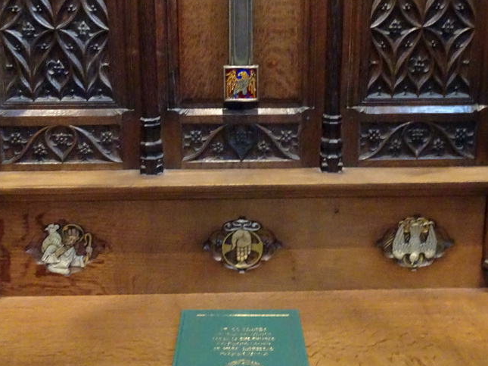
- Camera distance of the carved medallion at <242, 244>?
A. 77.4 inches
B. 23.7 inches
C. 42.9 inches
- C
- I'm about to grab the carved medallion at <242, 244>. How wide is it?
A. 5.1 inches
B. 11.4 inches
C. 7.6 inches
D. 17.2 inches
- A
